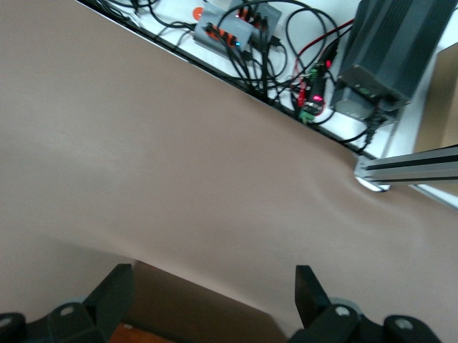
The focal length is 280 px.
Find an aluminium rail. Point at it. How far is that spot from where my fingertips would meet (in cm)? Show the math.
Where the fingertips would meet: pixel (213, 279), depth ≈ 16.4 cm
Aluminium rail: pixel (415, 168), depth ≈ 40.0 cm
Forward = object depth − fingertip depth = 40.0 − 16.4 = 23.6 cm
Right of the fingertips ≈ 27.8 cm
Down from the fingertips ≈ -7.1 cm
Total distance = √(forward² + right² + down²) = √(23.6² + 27.8² + (-7.1)²) = 37.2 cm
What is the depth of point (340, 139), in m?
0.56
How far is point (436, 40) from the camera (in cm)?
47.1
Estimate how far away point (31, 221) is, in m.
0.44
